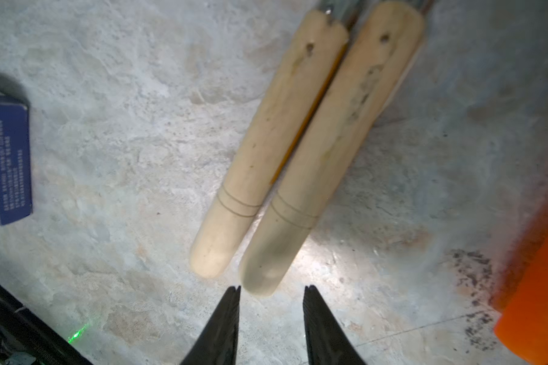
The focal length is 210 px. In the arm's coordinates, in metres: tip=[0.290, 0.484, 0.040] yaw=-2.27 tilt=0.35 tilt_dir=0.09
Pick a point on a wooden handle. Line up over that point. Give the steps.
Wooden handle: pixel (368, 76)
Going straight down, the gripper lands at: (272, 286)
Error right in the image ≈ 0.036 m
Error up in the image ≈ 0.088 m
Image right, in the arm's axes = (cos(yaw), sin(yaw)) = (cos(-2.27), sin(-2.27)) = (-0.644, -0.765)
Image up, in the arm's axes = (-sin(yaw), cos(yaw)) = (0.765, -0.644)
Move = error right * image right + error up * image up = 0.036 * (-0.644, -0.765) + 0.088 * (0.765, -0.644) = (0.044, -0.084) m
Goal = tip + move = (0.290, 0.484) + (0.044, -0.084) = (0.334, 0.400) m
Distance to move = sqrt(0.044^2 + (-0.084)^2) = 0.095 m
Lined up before moving (within 0.02 m)? 0.095 >= 0.02, so no
